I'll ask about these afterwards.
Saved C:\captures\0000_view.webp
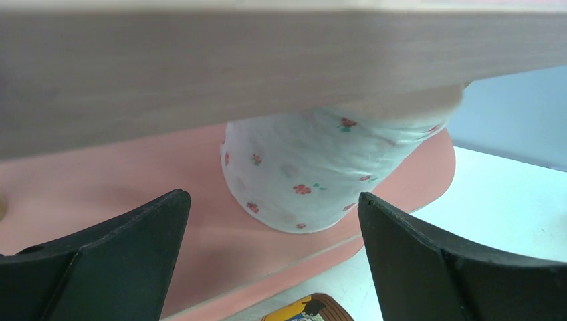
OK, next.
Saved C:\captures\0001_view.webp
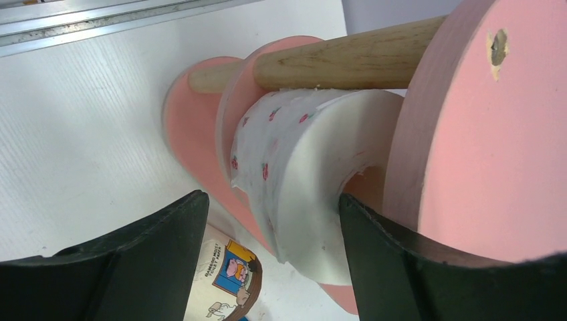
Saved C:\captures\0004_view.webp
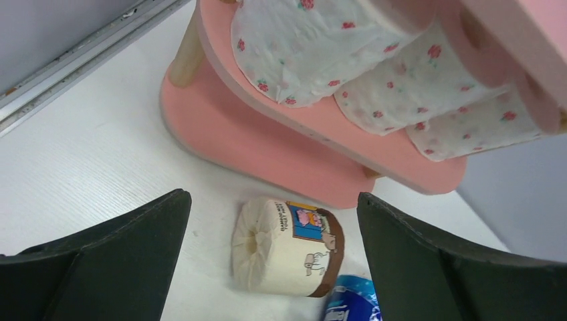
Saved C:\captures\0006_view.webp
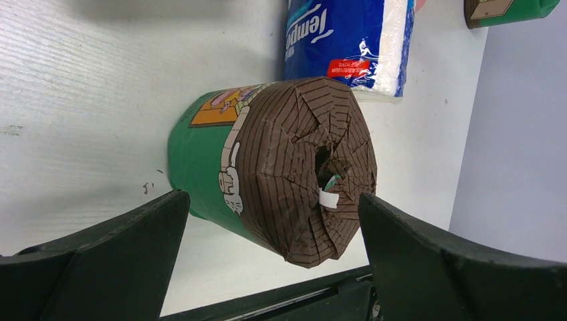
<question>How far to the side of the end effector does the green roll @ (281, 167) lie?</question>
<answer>Right 0.2in.</answer>
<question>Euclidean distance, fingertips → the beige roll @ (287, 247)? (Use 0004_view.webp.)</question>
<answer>About 7.7in.</answer>
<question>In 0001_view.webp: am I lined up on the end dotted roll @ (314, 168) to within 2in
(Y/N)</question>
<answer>Y.</answer>
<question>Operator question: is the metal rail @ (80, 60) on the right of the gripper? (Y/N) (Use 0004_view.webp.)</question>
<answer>N.</answer>
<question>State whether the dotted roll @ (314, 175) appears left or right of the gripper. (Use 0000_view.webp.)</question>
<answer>Right.</answer>
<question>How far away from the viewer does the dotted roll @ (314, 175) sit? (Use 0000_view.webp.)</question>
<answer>About 5.4in.</answer>
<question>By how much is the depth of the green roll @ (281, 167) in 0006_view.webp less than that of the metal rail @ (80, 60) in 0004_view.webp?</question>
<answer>8.7in.</answer>
